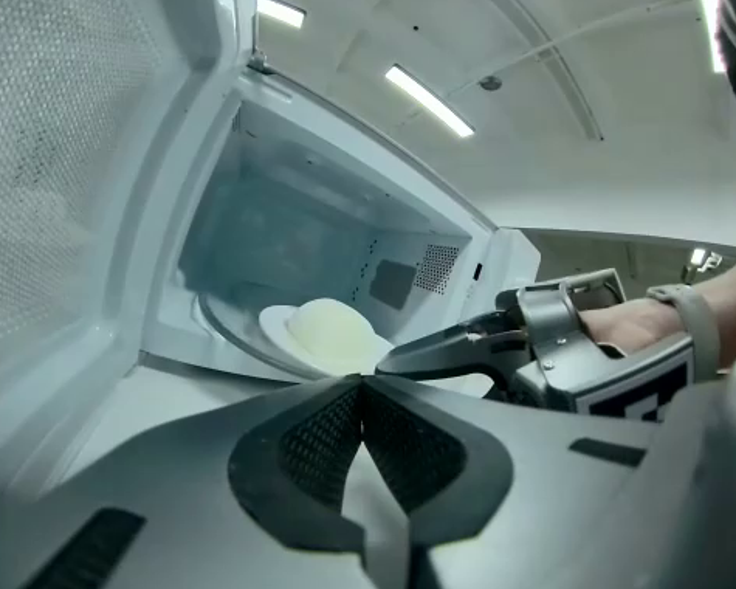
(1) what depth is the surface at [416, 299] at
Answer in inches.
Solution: Depth: 12.9 inches.
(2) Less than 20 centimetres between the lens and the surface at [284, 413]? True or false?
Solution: True.
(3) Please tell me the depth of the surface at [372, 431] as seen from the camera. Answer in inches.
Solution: That's 4.2 inches.
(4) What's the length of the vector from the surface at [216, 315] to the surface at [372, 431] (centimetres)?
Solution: I get 15.5 centimetres.
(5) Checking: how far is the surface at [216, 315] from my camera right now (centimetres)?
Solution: 17.8 centimetres, roughly.
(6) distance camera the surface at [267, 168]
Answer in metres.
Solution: Roughly 0.303 metres from the viewpoint.
